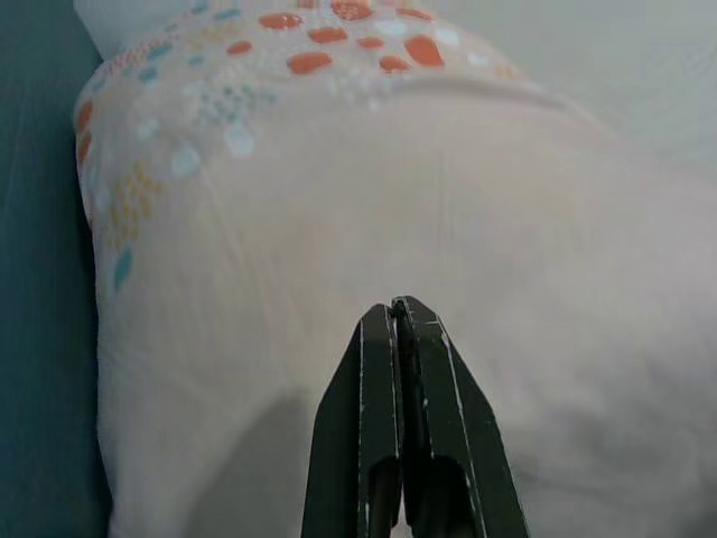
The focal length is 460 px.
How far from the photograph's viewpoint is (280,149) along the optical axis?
258 mm

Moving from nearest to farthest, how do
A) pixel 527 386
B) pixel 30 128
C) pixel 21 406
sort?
pixel 527 386
pixel 21 406
pixel 30 128

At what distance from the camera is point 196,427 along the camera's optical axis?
0.182 metres

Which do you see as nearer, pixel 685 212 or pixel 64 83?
pixel 685 212

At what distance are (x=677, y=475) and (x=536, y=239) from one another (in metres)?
0.113

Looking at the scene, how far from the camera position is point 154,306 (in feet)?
0.733

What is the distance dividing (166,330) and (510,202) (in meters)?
0.173

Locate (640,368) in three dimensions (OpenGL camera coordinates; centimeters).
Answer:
(10.6, -3.8, -17.5)

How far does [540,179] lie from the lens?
23.0cm

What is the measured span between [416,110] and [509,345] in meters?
0.159

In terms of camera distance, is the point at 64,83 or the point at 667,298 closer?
the point at 667,298

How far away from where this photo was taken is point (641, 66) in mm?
472

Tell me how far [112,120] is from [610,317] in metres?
0.338

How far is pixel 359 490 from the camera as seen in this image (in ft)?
0.202

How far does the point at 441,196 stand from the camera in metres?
0.222

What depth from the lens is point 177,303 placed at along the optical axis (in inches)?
8.52

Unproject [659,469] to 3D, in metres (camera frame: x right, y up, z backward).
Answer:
(0.120, -0.082, -0.185)

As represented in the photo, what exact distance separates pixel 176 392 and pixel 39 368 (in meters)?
0.154

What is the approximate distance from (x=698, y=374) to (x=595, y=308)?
0.153 ft

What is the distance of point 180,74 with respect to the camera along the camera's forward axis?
328 mm

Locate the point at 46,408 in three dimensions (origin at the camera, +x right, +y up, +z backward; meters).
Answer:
(-0.196, -0.086, -0.277)

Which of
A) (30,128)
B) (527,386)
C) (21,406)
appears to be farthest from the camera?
(30,128)
